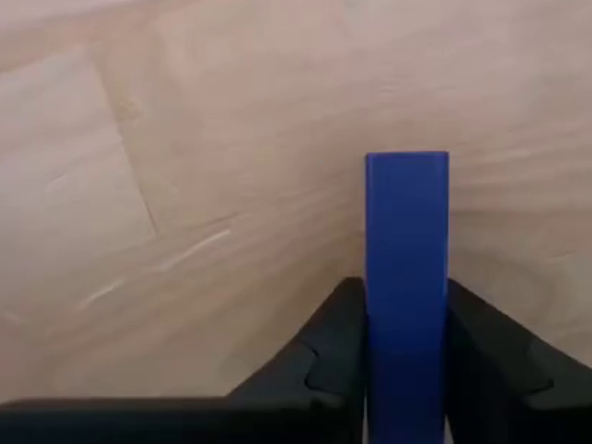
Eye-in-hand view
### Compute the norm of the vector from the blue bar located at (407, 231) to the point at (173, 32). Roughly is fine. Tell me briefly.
67 mm or so.

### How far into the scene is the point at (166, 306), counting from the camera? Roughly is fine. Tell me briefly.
Roughly 116 mm from the viewpoint.

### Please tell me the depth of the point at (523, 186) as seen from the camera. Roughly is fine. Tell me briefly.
Close to 98 mm.

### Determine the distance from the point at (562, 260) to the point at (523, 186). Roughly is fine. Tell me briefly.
Straight line: 19 mm.

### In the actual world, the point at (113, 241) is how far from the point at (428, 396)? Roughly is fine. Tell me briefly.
The distance is about 79 mm.

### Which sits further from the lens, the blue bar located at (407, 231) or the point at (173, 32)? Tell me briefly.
My answer is the point at (173, 32).

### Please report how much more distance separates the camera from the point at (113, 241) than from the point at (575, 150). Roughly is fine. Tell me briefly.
About 20 mm.

